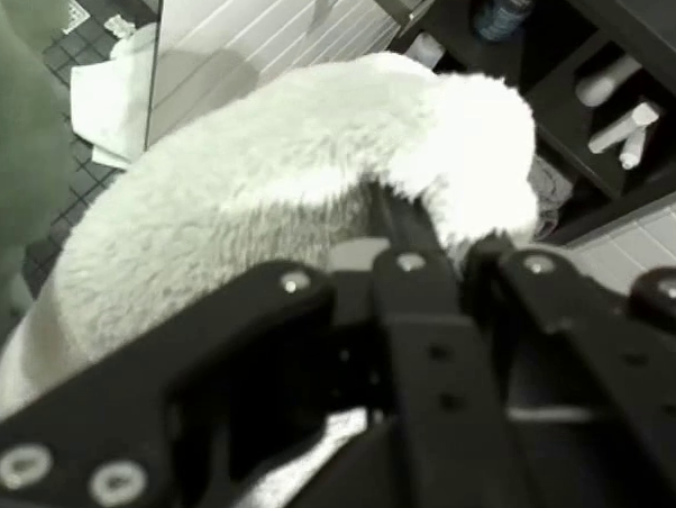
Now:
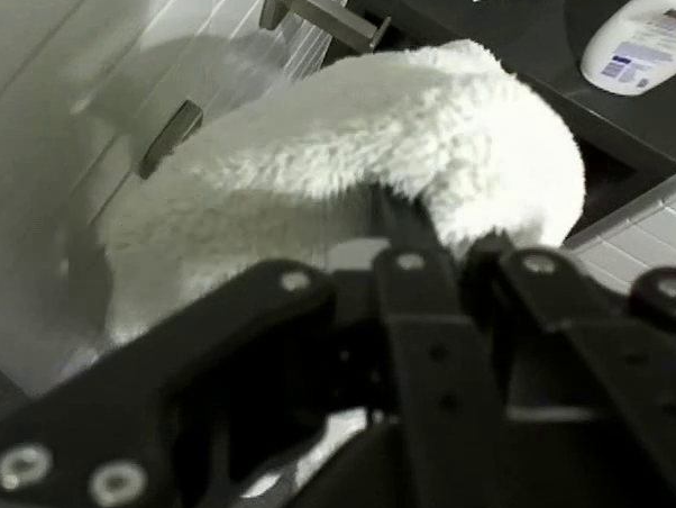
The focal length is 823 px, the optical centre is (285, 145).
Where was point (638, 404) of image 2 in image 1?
on the gripper
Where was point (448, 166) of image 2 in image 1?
moved
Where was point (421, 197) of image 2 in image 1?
moved
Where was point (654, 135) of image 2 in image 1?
out of view
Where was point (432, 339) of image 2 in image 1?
on the gripper
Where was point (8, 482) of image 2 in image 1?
on the gripper
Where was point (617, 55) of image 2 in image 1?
out of view
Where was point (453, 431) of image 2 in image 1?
on the gripper
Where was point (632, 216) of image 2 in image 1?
out of view
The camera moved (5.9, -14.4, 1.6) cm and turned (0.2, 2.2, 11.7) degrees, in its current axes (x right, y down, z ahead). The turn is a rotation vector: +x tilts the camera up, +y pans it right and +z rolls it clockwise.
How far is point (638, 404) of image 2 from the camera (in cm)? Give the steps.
Match in image 1: it moves with the camera, so can't triangulate
Depth ≈ 8.9 cm
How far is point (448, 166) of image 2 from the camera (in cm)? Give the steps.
Match in image 1: it moved, so can't triangulate
Depth ≈ 15.5 cm
